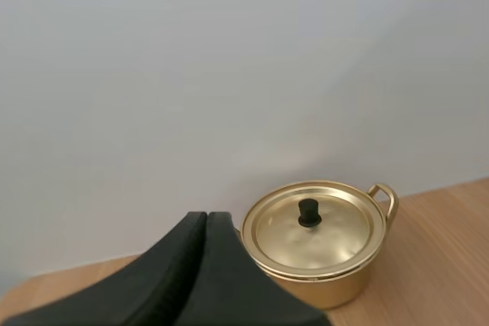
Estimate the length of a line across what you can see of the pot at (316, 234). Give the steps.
True size ~ 16.4 cm
Edge pixels: (253, 206), (376, 256)
Apparent size = sqrt((376 - 253)**2 + (256 - 206)**2) = 133 px
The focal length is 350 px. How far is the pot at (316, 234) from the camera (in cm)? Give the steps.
Distance = focal length * true size / apparent size = 350 * 16.4 / 133 = 43.2 cm
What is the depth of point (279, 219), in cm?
43.8
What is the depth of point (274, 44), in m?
0.42
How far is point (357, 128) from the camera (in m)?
0.49
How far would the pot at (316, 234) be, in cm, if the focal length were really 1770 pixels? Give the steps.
Distance = focal length * true size / apparent size = 1770 * 16.4 / 133 = 218.3 cm
